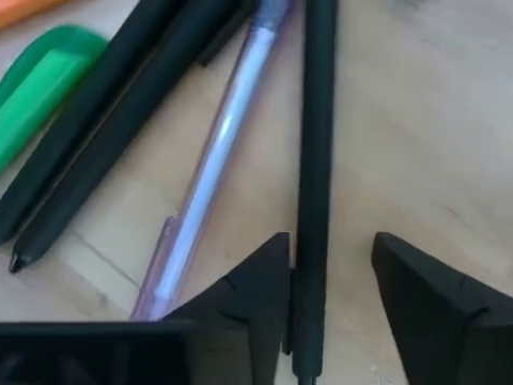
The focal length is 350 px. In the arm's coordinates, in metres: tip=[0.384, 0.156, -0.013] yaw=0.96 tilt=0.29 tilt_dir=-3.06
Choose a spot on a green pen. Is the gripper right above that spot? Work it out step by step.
Green pen: pixel (57, 59)
Where the gripper would land: (343, 252)
Error right in the image ≈ -0.084 m
Error up in the image ≈ 0.059 m
Image right, in the arm's axes = (cos(yaw), sin(yaw)) = (cos(0.96), sin(0.96)) = (0.574, 0.819)
Image up, in the arm's axes = (-sin(yaw), cos(yaw)) = (-0.819, 0.574)
Move = error right × image right + error up × image up = -0.084 × (0.574, 0.819) + 0.059 × (-0.819, 0.574) = (-0.097, -0.035) m
Goal = tip + move = (0.384, 0.156) + (-0.097, -0.035) = (0.287, 0.121) m
Distance to move = √((-0.097)² + (-0.035)²) = 0.103 m
Lined up (within 0.02 m)? 0.103 ≥ 0.02, so no
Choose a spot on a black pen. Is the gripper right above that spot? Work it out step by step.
Black pen: pixel (206, 15)
Where the gripper would land: (343, 252)
Error right in the image ≈ -0.037 m
Error up in the image ≈ 0.069 m
Image right, in the arm's axes = (cos(yaw), sin(yaw)) = (cos(0.96), sin(0.96)) = (0.574, 0.819)
Image up, in the arm's axes = (-sin(yaw), cos(yaw)) = (-0.819, 0.574)
Move = error right × image right + error up × image up = -0.037 × (0.574, 0.819) + 0.069 × (-0.819, 0.574) = (-0.078, 0.009) m
Goal = tip + move = (0.384, 0.156) + (-0.078, 0.009) = (0.306, 0.165) m
Distance to move = √((-0.078)² + 0.009²) = 0.079 m
Lined up (within 0.02 m)? 0.079 ≥ 0.02, so no
